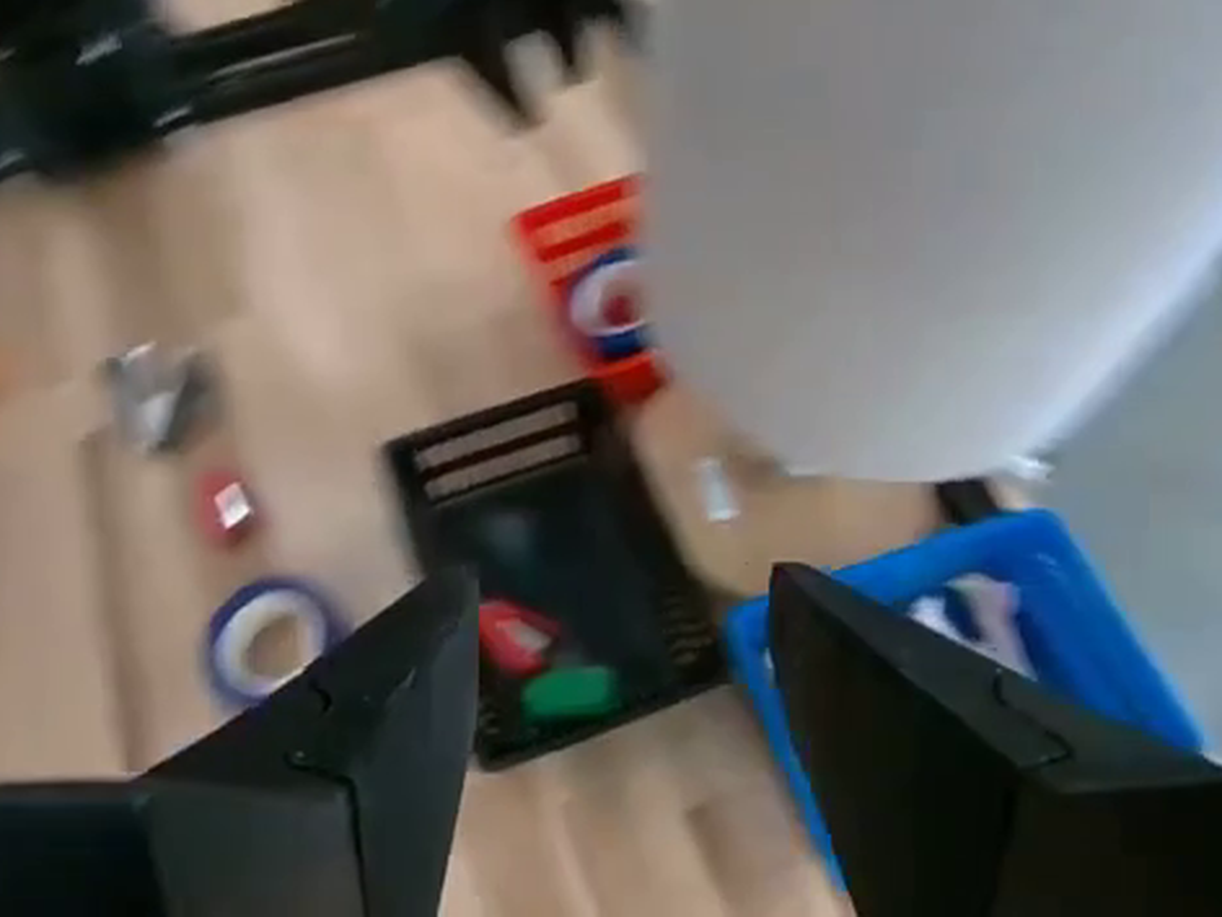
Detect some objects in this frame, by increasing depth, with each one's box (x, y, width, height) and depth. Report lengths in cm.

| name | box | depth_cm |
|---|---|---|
| blue plastic bin | [725, 510, 476, 373] | 35.6 |
| green object | [520, 666, 99, 54] | 36.0 |
| red object | [479, 598, 80, 78] | 37.9 |
| blue tape roll | [205, 578, 142, 129] | 38.4 |
| red object | [197, 469, 59, 78] | 42.1 |
| black plastic basket | [386, 381, 339, 388] | 42.8 |
| red object | [603, 282, 39, 44] | 45.0 |
| blue tape roll | [567, 246, 80, 117] | 45.8 |
| silver metal part | [104, 342, 106, 111] | 46.8 |
| red object | [513, 176, 152, 231] | 46.9 |

